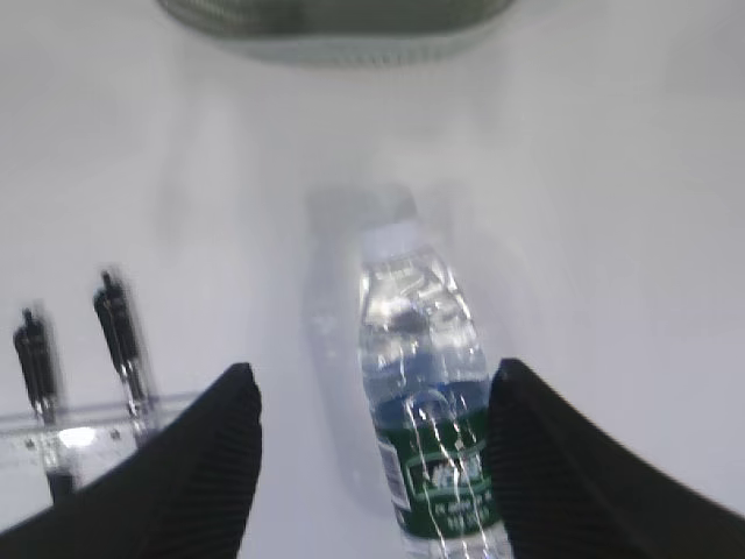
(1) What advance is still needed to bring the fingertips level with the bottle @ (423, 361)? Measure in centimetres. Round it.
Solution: around 13 cm
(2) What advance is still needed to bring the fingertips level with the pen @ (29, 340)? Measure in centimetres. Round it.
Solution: around 17 cm
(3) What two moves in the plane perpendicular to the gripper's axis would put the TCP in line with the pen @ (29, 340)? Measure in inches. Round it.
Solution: 7 in to the left, 4 in down
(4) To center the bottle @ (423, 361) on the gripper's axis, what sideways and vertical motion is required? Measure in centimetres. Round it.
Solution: 3 cm to the right, 8 cm down
